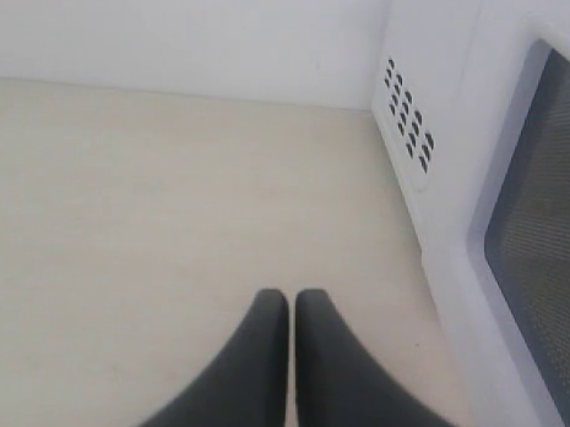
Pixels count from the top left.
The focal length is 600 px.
**Question:** Depth estimate for the surface at column 335, row 155, please.
**Answer:** 58.9 cm

**Question:** quick q: the surface at column 381, row 294 farther from cam than the surface at column 343, row 208?
**Answer:** No

**Question:** Is the camera closer to the surface at column 237, row 257 than to the surface at column 354, row 22?
**Answer:** Yes

**Question:** Can you tell how far the surface at column 166, row 5 is from the camera?
**Answer:** 60.2 cm

**Question:** Work out how far the surface at column 443, row 290 is from the camera's viewpoint.
**Answer:** 40.9 cm

**Question:** What's the straight distance from the surface at column 443, row 290 over to the surface at column 237, row 257?
**Answer:** 14.8 cm

**Question:** How far is the surface at column 381, row 294 located from the surface at column 343, row 208?
**Answer:** 10.8 cm

